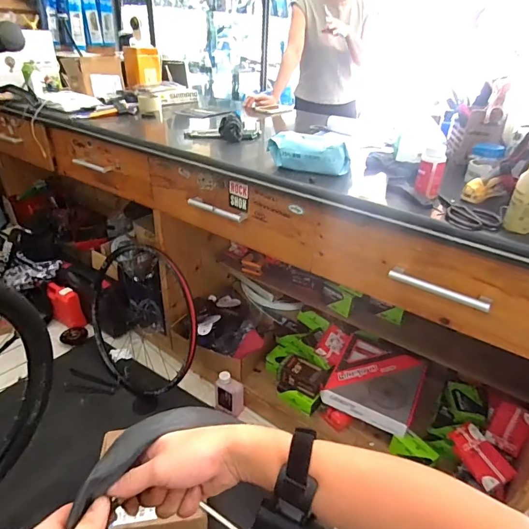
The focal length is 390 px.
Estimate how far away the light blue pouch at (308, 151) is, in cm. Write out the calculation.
Edges: (268, 151), (349, 155)
Actual span ~ 18.1 cm
Span in the image = sqrt((349 - 268)**2 + (155 - 151)**2) = 81 px
Depth = focal length * actual span / span in the image = 390 * 18.1 / 81 = 87.1 cm
